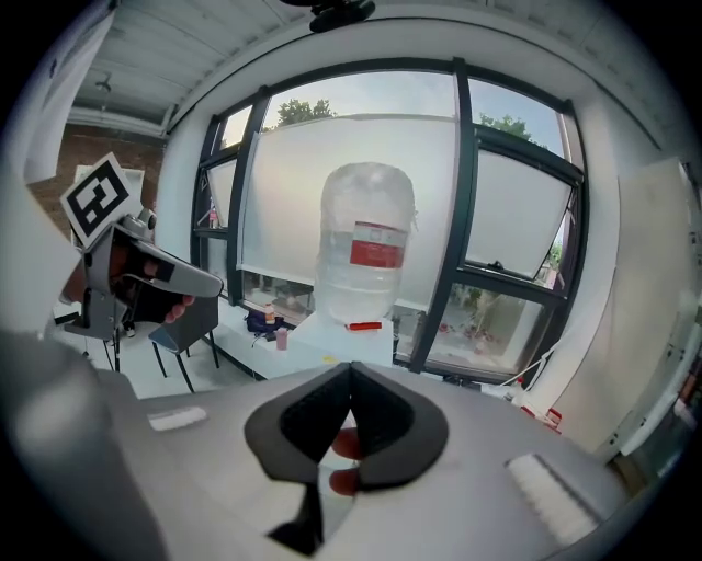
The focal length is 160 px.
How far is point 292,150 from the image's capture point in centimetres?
102.4

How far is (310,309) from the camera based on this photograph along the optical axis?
1248 millimetres

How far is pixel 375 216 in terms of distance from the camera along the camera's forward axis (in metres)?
0.351

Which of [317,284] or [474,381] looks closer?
[317,284]

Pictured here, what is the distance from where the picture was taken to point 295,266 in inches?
46.58

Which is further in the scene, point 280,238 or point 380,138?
point 280,238

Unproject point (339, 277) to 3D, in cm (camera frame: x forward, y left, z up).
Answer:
(39.8, 2.8, 0.9)

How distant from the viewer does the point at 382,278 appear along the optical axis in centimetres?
39.1

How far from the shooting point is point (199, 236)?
58.26 inches

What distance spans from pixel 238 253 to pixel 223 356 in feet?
3.065

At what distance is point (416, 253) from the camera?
2.995 feet

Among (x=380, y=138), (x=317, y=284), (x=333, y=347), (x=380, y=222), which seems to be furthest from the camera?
(x=380, y=138)

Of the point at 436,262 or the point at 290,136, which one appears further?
the point at 290,136

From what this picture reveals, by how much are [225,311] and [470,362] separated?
2038 mm

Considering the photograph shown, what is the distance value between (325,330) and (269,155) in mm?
1466

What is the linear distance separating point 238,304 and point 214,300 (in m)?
0.550

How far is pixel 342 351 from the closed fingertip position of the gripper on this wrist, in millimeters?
315

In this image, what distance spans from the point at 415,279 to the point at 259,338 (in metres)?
1.101

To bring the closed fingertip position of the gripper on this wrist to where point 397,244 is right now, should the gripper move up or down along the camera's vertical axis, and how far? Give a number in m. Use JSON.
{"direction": "up", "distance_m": 0.141}

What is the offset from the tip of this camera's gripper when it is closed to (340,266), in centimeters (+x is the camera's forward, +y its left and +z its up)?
(28.4, 1.8, 8.8)

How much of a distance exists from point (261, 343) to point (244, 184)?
4.291 ft

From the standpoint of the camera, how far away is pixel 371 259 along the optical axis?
37.1 cm

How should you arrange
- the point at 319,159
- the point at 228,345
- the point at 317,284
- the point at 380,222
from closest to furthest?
the point at 380,222, the point at 317,284, the point at 319,159, the point at 228,345

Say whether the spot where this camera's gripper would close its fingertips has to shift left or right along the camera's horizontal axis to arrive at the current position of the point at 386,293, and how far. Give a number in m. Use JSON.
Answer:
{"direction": "right", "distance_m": 0.097}

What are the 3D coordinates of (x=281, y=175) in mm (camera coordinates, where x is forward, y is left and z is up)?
(1087, 533, 808)

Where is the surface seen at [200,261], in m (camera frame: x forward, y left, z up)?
(1.635, 1.879, 0.250)

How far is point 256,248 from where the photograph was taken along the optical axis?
1278 millimetres
